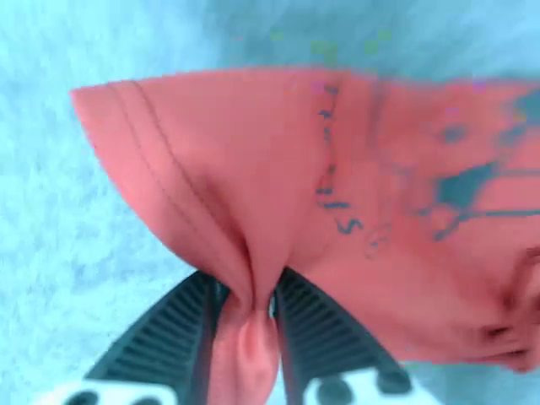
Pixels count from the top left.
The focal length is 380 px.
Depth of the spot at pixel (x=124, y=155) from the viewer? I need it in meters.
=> 0.112 meters
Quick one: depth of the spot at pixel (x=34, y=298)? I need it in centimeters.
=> 21.5 centimeters
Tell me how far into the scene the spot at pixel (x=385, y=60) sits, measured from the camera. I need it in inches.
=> 6.8 inches
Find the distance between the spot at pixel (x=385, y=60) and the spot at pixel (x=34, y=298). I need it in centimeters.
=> 22.3 centimeters
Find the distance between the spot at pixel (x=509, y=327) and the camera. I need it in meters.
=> 0.192 meters
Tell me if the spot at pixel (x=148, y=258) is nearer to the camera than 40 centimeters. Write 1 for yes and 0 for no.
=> 1
